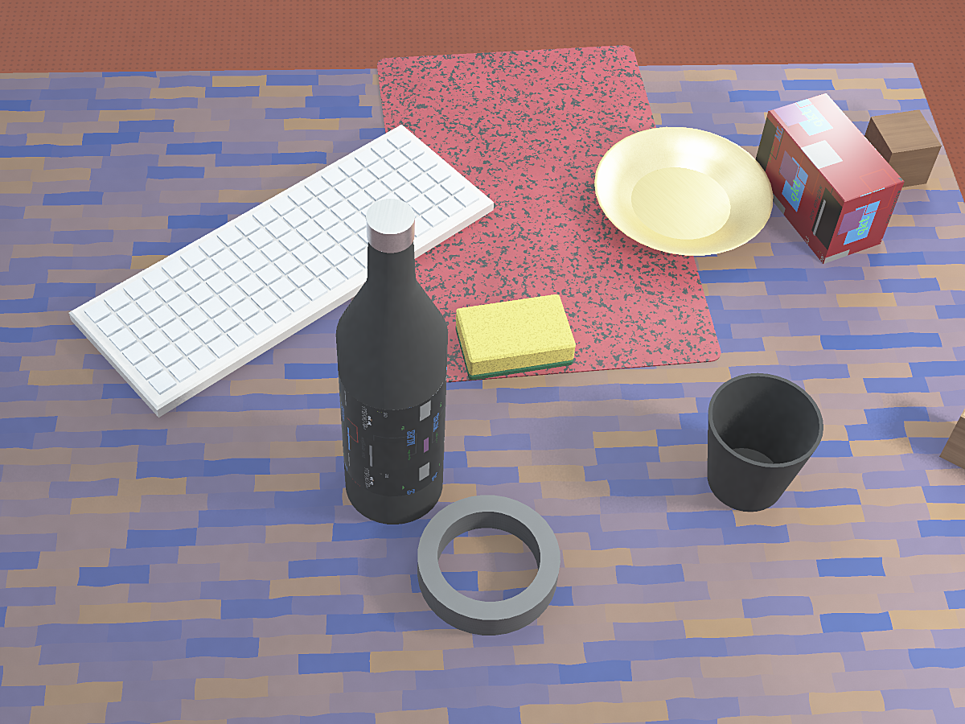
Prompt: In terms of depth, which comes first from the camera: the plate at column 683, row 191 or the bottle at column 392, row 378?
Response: bottle

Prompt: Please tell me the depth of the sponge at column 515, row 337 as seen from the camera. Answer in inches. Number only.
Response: 46.4

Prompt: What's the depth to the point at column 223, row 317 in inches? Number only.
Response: 47.0

